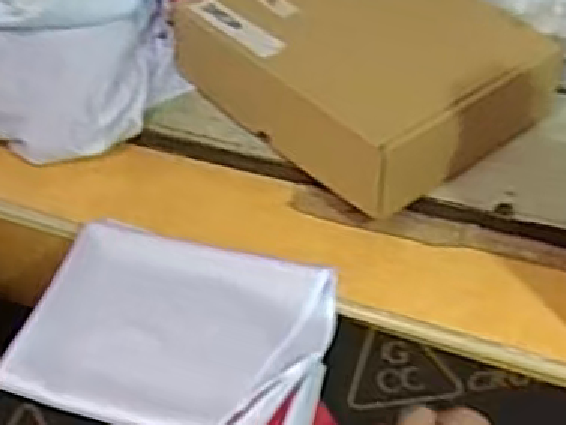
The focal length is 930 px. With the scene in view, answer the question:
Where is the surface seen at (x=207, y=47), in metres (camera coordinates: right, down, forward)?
(-0.062, -0.137, 0.772)

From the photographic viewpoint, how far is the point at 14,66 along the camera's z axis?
2.549ft

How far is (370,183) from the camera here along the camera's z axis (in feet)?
2.209

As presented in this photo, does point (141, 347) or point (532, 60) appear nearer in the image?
point (141, 347)

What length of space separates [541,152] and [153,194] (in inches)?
12.64

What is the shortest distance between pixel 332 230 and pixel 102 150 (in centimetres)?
21.2

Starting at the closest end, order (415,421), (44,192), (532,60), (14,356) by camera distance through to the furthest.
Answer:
(415,421) < (14,356) < (532,60) < (44,192)

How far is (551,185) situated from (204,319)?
0.293 metres

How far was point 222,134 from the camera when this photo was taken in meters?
0.793

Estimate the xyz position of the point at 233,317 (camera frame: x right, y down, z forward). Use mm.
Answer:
(-36, 75, 666)

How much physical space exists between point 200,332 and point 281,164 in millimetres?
174

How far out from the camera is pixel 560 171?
73.5cm

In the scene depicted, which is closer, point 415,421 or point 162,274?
point 415,421

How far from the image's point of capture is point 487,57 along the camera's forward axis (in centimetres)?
72.0

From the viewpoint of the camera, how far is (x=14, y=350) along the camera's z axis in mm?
638

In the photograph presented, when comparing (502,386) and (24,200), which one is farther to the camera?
(24,200)

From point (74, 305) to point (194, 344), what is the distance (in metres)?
0.088

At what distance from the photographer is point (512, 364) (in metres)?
0.643

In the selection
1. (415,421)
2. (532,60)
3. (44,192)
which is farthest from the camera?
(44,192)

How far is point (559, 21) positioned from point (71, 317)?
0.433m

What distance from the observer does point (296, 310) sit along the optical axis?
67.3 centimetres

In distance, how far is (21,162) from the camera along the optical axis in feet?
2.628

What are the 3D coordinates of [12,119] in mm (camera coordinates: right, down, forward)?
(-227, -78, 784)
